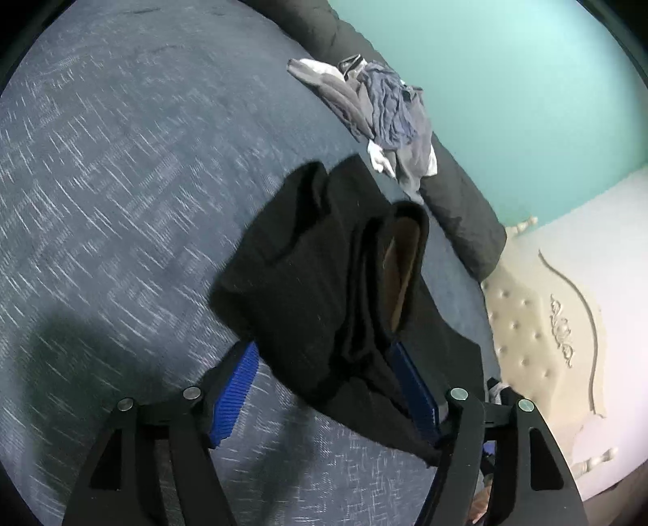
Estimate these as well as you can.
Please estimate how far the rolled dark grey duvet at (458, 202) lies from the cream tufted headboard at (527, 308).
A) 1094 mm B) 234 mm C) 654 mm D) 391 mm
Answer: C
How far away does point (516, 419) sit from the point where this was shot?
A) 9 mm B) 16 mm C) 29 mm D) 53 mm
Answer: D
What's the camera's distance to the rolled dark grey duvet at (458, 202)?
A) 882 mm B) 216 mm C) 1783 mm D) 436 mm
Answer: A
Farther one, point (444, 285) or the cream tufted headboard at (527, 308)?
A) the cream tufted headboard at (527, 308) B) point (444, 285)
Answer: A
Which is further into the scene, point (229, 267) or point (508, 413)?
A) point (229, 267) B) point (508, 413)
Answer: A
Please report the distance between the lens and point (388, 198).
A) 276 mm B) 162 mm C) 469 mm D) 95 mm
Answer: C
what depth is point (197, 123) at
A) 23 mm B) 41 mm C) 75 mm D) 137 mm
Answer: D
